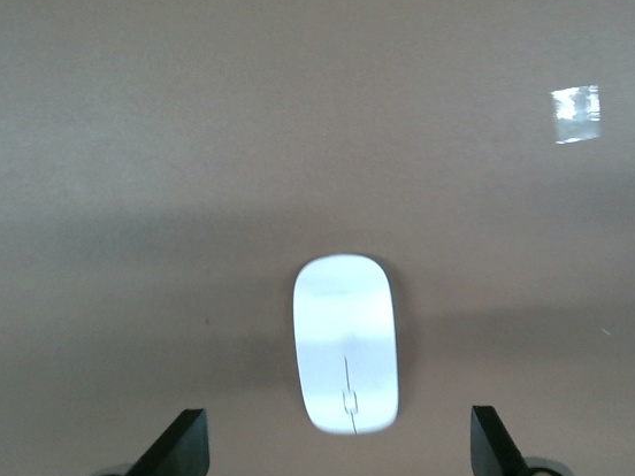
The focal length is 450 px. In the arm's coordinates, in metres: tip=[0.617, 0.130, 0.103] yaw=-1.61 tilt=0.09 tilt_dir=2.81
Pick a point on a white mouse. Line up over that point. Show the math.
White mouse: pixel (344, 311)
Going straight down, the gripper lands at: (356, 325)
Error right in the picture ≈ -0.006 m
Error up in the picture ≈ 0.009 m
Picture right, in the arm's axes = (cos(yaw), sin(yaw)) = (cos(-1.61), sin(-1.61)) = (-0.039, -0.999)
Picture up, in the arm's axes = (-sin(yaw), cos(yaw)) = (0.999, -0.039)
Move = error right × picture right + error up × picture up = -0.006 × (-0.039, -0.999) + 0.009 × (0.999, -0.039) = (0.009, 0.006) m
New position = tip + move = (0.617, 0.130) + (0.009, 0.006) = (0.626, 0.136) m
Length of the move = √(0.009² + 0.006²) = 0.011 m
Lined up before moving (within 0.02 m)? 0.011 < 0.02, so yes
